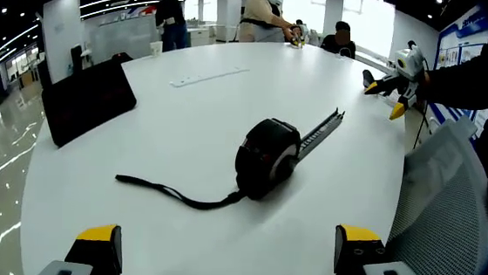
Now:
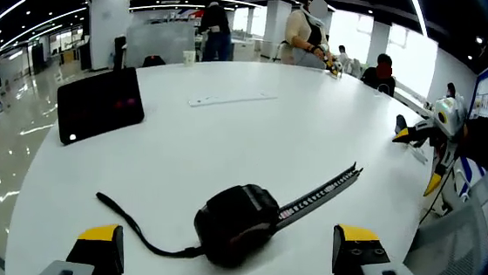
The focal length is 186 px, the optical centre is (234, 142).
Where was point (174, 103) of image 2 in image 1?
[159, 88]
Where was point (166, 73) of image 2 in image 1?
[138, 66]
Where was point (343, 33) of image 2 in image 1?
[297, 7]
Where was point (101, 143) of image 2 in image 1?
[99, 135]
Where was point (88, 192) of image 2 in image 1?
[104, 179]
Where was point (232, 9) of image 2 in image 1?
out of view
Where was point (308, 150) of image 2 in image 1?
[293, 105]
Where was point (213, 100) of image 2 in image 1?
[194, 80]
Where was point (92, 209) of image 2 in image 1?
[115, 192]
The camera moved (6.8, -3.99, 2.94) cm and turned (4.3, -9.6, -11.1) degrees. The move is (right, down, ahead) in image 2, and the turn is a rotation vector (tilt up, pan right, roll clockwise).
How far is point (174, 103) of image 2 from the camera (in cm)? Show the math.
Same point in image 1: (159, 88)
Lens distortion: too large to triangulate
Depth ≈ 50.9 cm
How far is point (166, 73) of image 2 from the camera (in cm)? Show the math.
Same point in image 1: (138, 66)
Lens distortion: too large to triangulate
Depth ≈ 77.1 cm
